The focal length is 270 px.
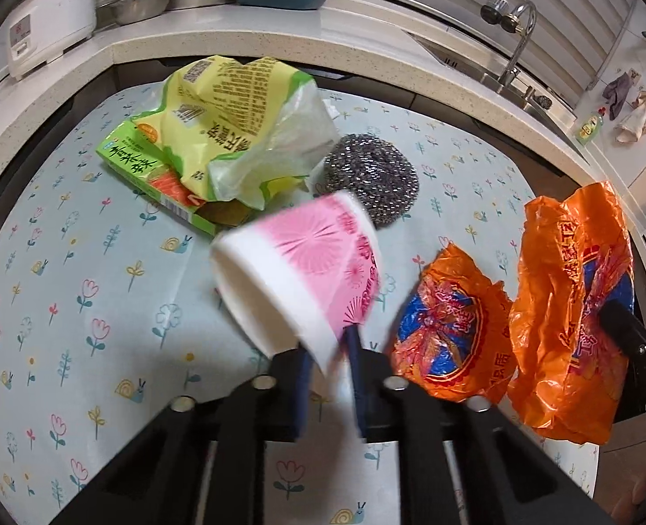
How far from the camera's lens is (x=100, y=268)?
0.141 metres

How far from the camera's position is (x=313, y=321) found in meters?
0.104

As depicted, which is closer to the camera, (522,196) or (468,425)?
(468,425)

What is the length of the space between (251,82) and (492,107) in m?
0.404

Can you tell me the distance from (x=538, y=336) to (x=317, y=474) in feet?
0.456

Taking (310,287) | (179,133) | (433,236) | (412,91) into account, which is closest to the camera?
(310,287)

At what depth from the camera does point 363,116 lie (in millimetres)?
295

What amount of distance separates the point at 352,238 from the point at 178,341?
11.1 centimetres

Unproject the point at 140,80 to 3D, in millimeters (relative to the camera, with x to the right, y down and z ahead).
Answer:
(-300, -294, 289)

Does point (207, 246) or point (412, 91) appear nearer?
point (207, 246)

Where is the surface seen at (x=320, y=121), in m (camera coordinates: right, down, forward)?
(-0.001, -0.068, 0.118)

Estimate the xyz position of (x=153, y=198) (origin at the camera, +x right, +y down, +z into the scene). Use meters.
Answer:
(-0.123, -0.046, 0.166)

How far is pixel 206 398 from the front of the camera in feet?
0.397

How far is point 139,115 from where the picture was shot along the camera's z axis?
0.153 metres

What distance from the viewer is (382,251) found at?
0.191 meters

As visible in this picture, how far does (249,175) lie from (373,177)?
88 millimetres

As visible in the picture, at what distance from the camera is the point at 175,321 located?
13.8 cm

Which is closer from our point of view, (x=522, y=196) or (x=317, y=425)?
(x=317, y=425)

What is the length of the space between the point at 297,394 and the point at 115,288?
143 millimetres

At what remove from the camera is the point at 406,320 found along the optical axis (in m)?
0.152

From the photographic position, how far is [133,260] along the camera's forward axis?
0.150 meters

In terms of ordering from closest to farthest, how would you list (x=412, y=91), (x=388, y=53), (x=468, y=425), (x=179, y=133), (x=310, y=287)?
(x=468, y=425) < (x=310, y=287) < (x=179, y=133) < (x=388, y=53) < (x=412, y=91)

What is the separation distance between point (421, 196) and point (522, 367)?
17.4 cm
